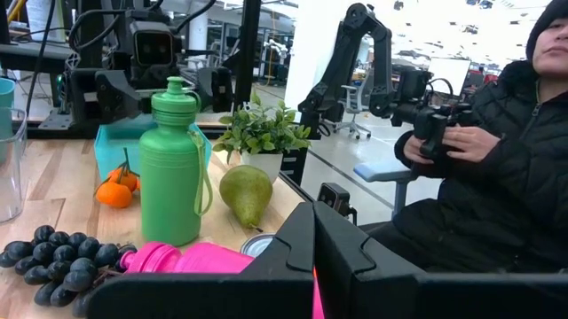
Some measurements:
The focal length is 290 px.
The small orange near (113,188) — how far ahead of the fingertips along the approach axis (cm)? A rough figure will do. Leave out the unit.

26

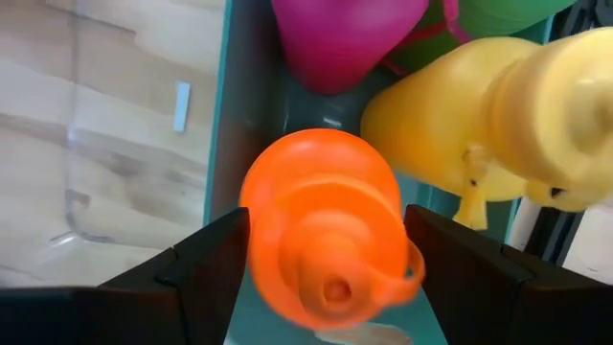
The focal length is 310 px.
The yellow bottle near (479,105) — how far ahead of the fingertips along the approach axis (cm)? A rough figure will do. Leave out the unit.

2

